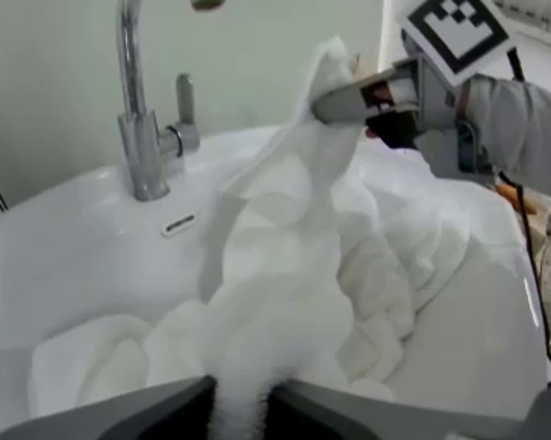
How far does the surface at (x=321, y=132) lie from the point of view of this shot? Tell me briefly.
That's 0.209 m.
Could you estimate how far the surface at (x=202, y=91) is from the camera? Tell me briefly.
It's about 0.479 m away.
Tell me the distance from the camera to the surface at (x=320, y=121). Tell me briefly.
It's about 0.215 m away.
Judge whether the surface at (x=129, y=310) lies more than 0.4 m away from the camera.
nope
